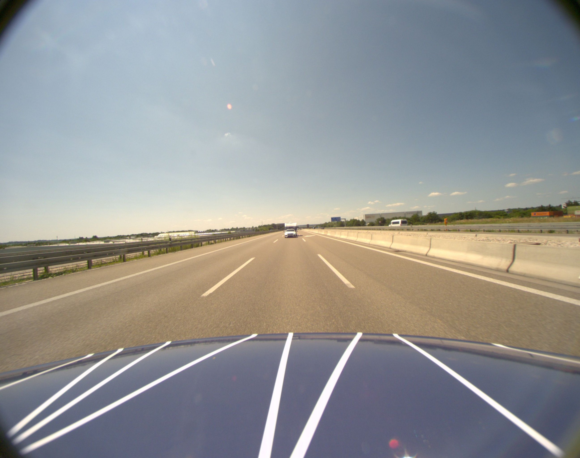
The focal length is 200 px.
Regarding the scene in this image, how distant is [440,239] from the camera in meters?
10.4

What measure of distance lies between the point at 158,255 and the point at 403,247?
16.8 metres

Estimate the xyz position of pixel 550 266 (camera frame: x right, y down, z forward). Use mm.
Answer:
(6398, 856, 5031)

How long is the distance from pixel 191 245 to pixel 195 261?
1005cm

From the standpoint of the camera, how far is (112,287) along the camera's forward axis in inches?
253

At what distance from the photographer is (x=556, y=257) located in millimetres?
4916

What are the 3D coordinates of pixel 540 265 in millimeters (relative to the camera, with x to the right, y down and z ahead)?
(6401, 888, 5236)

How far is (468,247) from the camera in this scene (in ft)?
24.3

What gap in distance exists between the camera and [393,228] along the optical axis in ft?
176

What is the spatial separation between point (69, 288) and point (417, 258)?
43.6ft

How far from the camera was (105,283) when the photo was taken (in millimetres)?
6834

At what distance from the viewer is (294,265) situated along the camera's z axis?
9032mm

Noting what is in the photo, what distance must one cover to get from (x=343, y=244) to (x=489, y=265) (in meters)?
11.6

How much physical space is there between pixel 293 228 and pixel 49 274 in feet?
101

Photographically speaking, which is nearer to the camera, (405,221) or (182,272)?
(182,272)

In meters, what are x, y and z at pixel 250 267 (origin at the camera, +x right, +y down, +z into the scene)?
(-1.75, 1.56, 8.84)

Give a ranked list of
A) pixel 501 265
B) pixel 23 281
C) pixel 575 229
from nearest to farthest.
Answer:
pixel 501 265 < pixel 23 281 < pixel 575 229

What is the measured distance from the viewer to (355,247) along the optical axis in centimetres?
1502

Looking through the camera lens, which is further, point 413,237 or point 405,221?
point 405,221

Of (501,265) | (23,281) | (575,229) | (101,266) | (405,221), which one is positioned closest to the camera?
(501,265)

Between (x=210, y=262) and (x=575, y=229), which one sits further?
(x=575, y=229)

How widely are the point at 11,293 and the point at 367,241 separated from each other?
18408 millimetres

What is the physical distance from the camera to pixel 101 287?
21.1 feet
